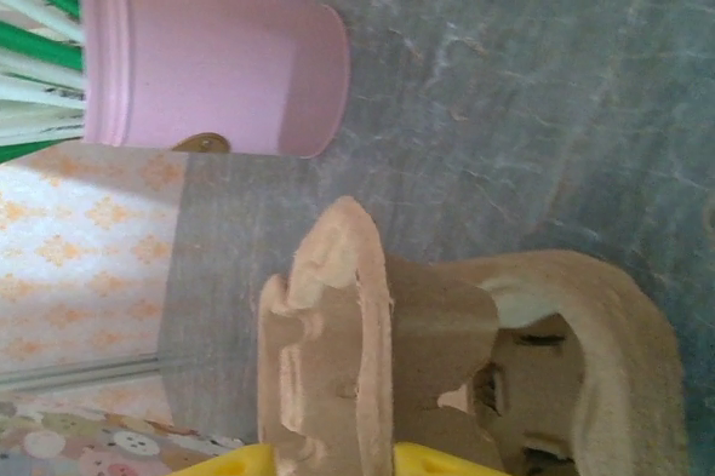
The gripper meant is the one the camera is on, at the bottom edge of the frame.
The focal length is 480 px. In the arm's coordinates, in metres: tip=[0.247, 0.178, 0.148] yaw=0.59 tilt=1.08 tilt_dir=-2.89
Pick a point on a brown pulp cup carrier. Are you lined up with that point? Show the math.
Brown pulp cup carrier: pixel (527, 363)
Going straight down, the gripper lands at: (681, 358)
Error right in the image ≈ -0.039 m
Error up in the image ≈ -0.009 m
Image right, in the arm's axes = (cos(yaw), sin(yaw)) = (cos(0.59), sin(0.59)) = (0.831, 0.556)
Image up, in the arm's axes = (-sin(yaw), cos(yaw)) = (-0.556, 0.831)
Move = error right · image right + error up · image up = -0.039 · (0.831, 0.556) + (-0.009) · (-0.556, 0.831) = (-0.027, -0.029) m
Goal = tip + move = (0.247, 0.178) + (-0.027, -0.029) = (0.220, 0.149) m
Distance to move = √((-0.027)² + (-0.029)²) = 0.040 m
Lined up (within 0.02 m)? 0.040 ≥ 0.02, so no
